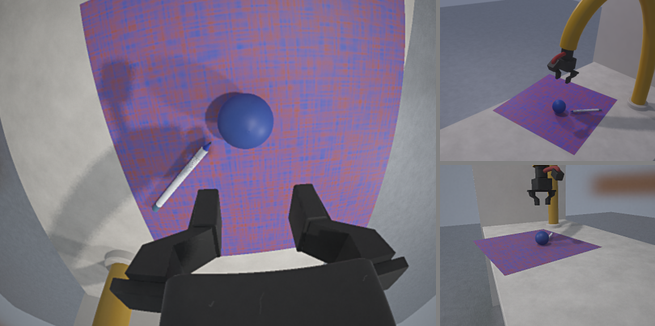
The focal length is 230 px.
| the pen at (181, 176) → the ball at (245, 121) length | 12 cm |
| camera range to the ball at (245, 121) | 20 cm |
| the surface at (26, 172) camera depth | 30 cm |
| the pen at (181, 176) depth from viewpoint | 28 cm |
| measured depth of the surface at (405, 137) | 89 cm |
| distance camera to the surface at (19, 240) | 141 cm |
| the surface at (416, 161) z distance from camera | 96 cm |
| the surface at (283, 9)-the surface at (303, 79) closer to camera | The surface at (283, 9) |
